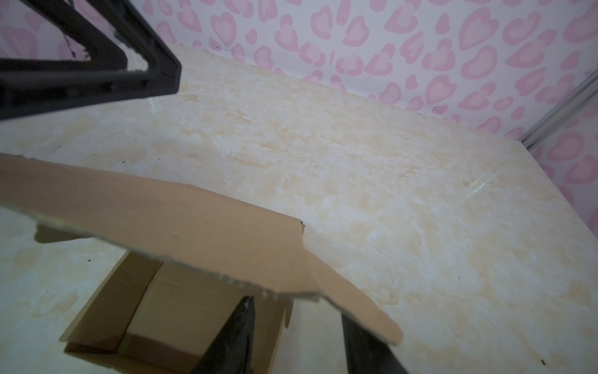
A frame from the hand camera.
Query: Please estimate how far the surface at 469,26 lies from the surface at 355,193. Report lengths in cm. Digits only.
Result: 46.9
Query: Please estimate how far the surface at 443,341 lies from the surface at 126,130. Report lengths in cm. Digits only.
Result: 54.6
Query: Please estimate how far the surface at 336,203 lies from the surface at 218,298. Report lengths in cm. Digits only.
Result: 20.7
Query: Need the closer of the surface at 272,55 and the surface at 355,193 to the camera.
Result: surface at 355,193
Query: When you look at this photo, can you tell me which of the two, the surface at 126,130 or the surface at 443,341, is positioned farther away from the camera that took it?
Result: surface at 126,130
Query: Give me the depth of the surface at 336,203. Report lengths in cm. Digits only.
Result: 34.1
Query: Depth of the surface at 218,298 from the viewer (cm)? Digits only.
Result: 23.2
